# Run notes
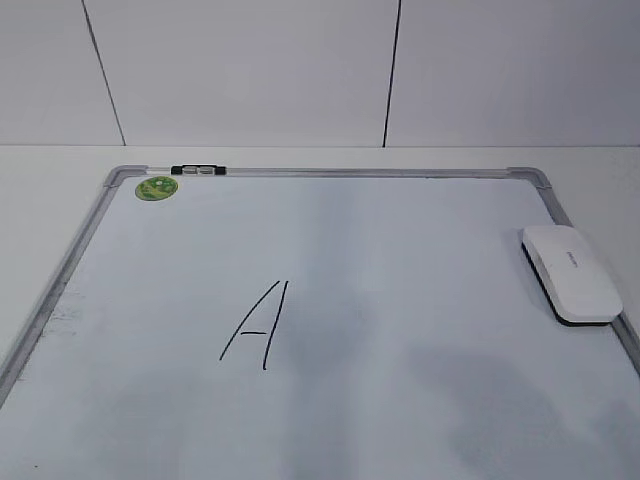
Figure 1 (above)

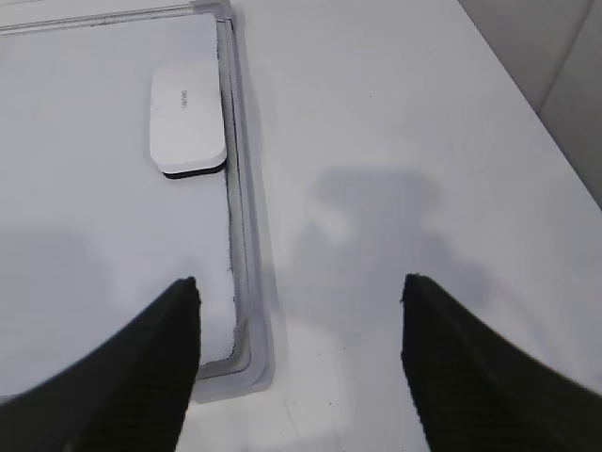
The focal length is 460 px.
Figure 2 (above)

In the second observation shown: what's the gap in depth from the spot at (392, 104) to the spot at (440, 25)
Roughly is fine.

~7 centimeters.

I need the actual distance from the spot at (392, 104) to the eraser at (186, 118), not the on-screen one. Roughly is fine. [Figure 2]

~19 centimeters.

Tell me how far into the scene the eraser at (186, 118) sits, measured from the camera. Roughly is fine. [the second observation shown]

~39 centimeters.

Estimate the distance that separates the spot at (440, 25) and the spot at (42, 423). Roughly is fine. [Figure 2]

~54 centimeters.

